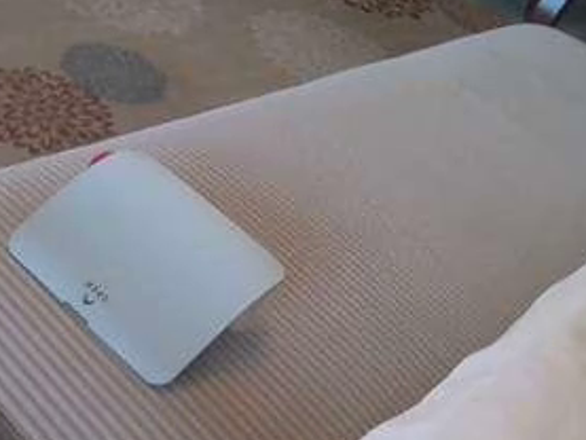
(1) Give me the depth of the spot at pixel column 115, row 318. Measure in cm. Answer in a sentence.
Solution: The depth of the spot at pixel column 115, row 318 is 63.9 cm.
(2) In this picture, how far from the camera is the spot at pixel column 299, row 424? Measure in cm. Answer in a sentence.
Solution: From the lens, the spot at pixel column 299, row 424 is about 65.4 cm away.
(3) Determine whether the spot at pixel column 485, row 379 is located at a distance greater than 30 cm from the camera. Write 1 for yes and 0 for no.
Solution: 1
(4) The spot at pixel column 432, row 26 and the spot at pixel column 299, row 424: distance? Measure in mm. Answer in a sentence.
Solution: The 3D distance between the spot at pixel column 432, row 26 and the spot at pixel column 299, row 424 comes to 2238 mm.
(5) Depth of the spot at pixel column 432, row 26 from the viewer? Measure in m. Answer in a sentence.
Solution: From where the picture was taken, the spot at pixel column 432, row 26 is about 2.725 m away.
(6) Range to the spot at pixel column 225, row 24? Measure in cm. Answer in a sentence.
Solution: Seen from the camera, the spot at pixel column 225, row 24 lies at a depth of 220.9 cm.
